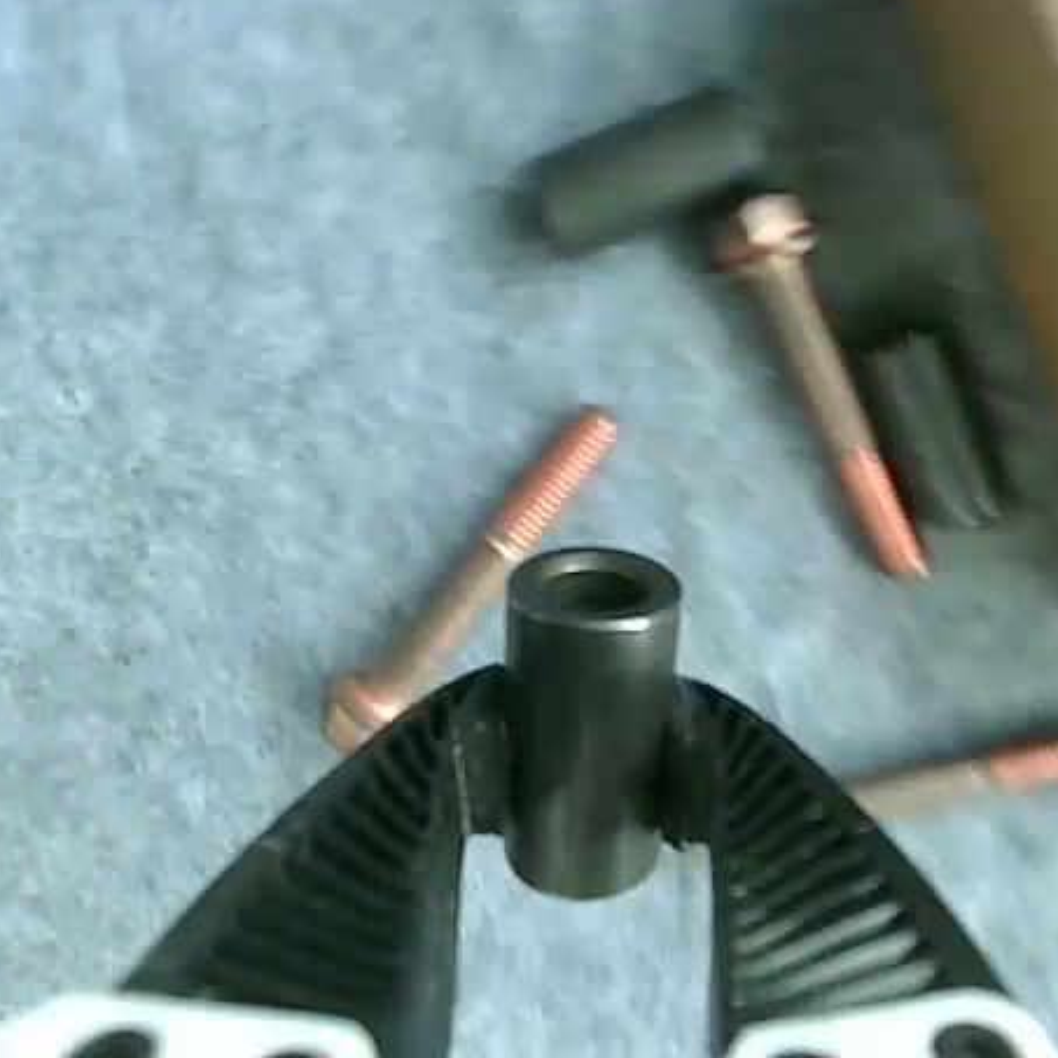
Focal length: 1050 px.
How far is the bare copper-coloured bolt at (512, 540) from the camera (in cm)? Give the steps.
Actual size ~ 7.4 cm
Edges: (332, 741), (615, 426)
Size in pixels = sqrt((615 - 332)**2 + (741 - 426)**2) = 423 px
Depth = focal length * actual size / size in pixels = 1050 * 7.4 / 423 = 18.4 cm
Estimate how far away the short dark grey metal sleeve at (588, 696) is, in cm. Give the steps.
Actual size ~ 3.8 cm
Edges: (578, 898), (596, 550)
Size in pixels = sqrt((596 - 578)**2 + (898 - 550)**2) = 348 px
Depth = focal length * actual size / size in pixels = 1050 * 3.8 / 348 = 11.5 cm
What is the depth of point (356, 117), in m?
0.175
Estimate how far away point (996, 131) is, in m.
0.165
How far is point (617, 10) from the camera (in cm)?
17.5
